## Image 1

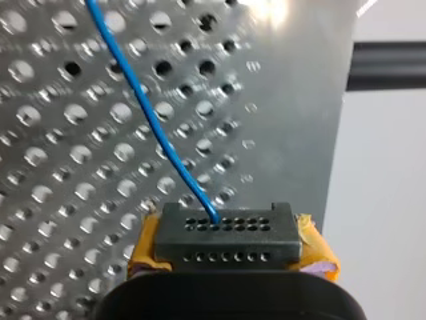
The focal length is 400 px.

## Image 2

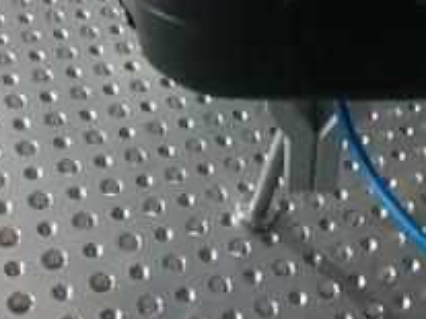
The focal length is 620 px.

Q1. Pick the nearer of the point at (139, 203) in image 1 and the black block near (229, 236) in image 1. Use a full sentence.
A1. Comparing the point at (139, 203) in image 1 and the black block near (229, 236) in image 1, the smaller distance from the camera belongs to the black block near (229, 236) in image 1.

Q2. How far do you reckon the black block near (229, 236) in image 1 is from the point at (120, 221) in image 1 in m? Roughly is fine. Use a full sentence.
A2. As the crow flies, the black block near (229, 236) in image 1 to the point at (120, 221) in image 1 is 0.12 m.

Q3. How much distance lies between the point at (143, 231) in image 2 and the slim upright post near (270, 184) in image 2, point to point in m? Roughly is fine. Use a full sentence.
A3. The straight-line distance between the point at (143, 231) in image 2 and the slim upright post near (270, 184) in image 2 is 0.06 m.

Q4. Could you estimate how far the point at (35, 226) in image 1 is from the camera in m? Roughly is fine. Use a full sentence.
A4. Seen from the camera, the point at (35, 226) in image 1 lies at a depth of 0.20 m.

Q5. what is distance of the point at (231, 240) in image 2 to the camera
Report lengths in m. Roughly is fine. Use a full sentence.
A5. In camera coordinates, the point at (231, 240) in image 2 has a depth of 0.26 m.

